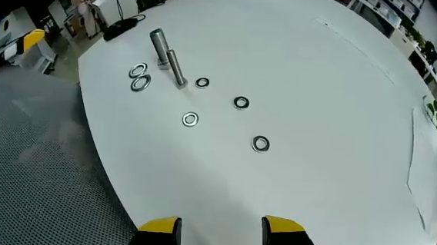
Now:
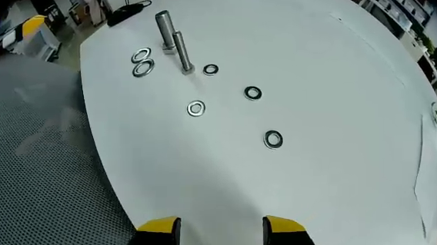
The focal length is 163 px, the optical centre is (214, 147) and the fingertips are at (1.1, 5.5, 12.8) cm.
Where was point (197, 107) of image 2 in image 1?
[191, 118]
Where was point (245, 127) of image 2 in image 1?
[235, 135]
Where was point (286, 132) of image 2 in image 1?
[274, 136]
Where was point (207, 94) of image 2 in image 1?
[199, 106]
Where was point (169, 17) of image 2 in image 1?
[163, 35]
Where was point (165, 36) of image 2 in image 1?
[160, 53]
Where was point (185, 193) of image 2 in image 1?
[184, 196]
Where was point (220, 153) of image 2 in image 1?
[213, 158]
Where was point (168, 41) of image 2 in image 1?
[163, 57]
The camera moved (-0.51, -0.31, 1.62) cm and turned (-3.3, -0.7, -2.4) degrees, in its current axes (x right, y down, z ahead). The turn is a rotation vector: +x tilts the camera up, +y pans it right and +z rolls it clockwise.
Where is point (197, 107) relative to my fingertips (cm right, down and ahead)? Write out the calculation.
Same point in image 1: (191, 118)
Lens distortion: small
Without the rotation = (191, 118) rotated by (3.3, 0.7, 2.4) degrees = (194, 107)
Parallax in x = 194 − 197 = -3 px, too small to triangulate
Depth ≈ 17.2 cm
Right of the camera ≈ -1.9 cm
Down from the camera ≈ -4.4 cm
Offset = (right, down, depth) − fingertips = (-1.9, -4.4, 17.2) − (1.1, 5.5, 12.8) = (-3.0, -9.9, 4.4) cm
If I closed now, would that point be between the fingertips? no
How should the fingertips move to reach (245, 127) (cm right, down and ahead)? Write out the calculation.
Same point in image 1: (235, 135)
Lens distortion: small
Without the rotation = (235, 135) rotated by (3.3, 0.7, 2.4) degrees = (238, 126)
Parallax in x = 238 − 245 = -7 px, too small to triangulate
Depth ≈ 16.0 cm
Right of the camera = (x − centre x) × depth ÷ focal length = (245 − 214) × 16.0 ÷ 163 = 3.0 cm
Down from the camera = (y − centre y) × depth ÷ focal length = (127 − 147) × 16.0 ÷ 163 = -2.0 cm
Offset = (right, down, depth) − fingertips = (3.0, -2.0, 16.0) − (1.1, 5.5, 12.8) = (1.9, -7.5, 3.2) cm
If I closed now, would that point be between the fingertips? no
